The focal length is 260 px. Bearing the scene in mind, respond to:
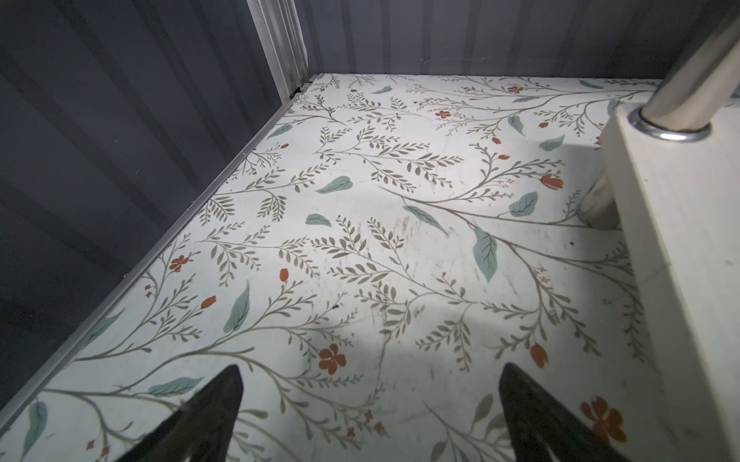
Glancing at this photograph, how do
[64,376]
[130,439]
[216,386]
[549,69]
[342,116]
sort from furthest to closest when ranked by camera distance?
1. [549,69]
2. [342,116]
3. [64,376]
4. [130,439]
5. [216,386]

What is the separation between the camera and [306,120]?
30.1 cm

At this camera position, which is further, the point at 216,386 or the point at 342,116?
the point at 342,116

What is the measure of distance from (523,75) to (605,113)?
131 millimetres

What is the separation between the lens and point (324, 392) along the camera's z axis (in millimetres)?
133

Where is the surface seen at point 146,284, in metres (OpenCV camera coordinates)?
(-0.159, 0.036, 0.184)

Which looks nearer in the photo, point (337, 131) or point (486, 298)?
point (486, 298)

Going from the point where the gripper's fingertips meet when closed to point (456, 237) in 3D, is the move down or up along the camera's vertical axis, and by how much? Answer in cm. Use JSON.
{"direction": "up", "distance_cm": 4.7}

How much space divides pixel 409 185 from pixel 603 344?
15.1 centimetres

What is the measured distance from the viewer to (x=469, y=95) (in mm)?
297

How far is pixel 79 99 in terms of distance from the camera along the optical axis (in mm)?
204

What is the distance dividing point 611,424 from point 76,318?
1.230 ft

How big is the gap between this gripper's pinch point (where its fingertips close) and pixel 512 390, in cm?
4.9

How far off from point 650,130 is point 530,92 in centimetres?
19.0

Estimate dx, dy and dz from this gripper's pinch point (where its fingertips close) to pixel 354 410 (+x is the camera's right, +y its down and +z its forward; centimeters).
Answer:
(-0.7, 3.1, 3.2)

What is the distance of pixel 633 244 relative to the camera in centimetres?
10.7

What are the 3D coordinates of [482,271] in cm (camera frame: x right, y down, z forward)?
(7.0, 2.4, 16.3)

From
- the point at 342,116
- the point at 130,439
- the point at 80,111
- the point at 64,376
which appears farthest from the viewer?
the point at 342,116

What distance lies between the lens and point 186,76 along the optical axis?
0.922ft

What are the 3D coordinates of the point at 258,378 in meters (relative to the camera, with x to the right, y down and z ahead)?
(-0.060, 0.074, 0.140)

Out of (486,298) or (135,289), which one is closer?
(486,298)

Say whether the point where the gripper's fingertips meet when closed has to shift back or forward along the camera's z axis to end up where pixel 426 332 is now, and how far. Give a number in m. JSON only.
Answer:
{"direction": "forward", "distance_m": 0.051}

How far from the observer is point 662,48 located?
11.25 inches

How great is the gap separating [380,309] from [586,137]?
9.25 inches

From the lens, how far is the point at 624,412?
11.5 cm

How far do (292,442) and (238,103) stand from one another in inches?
14.61

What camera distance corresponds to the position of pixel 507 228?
0.181 m
